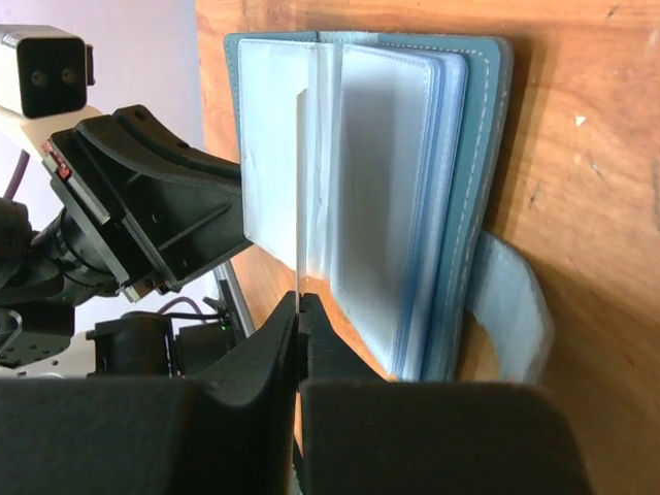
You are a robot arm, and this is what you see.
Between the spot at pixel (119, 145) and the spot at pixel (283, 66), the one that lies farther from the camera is the spot at pixel (119, 145).
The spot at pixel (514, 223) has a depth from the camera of 3.9 in.
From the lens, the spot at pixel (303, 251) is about 7.4 in away.
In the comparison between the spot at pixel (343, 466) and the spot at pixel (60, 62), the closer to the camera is the spot at pixel (343, 466).
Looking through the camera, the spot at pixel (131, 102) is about 24.9 in away.
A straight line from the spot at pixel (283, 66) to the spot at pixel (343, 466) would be 6.3 in long.
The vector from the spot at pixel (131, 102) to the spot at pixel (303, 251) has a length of 22.3 in.
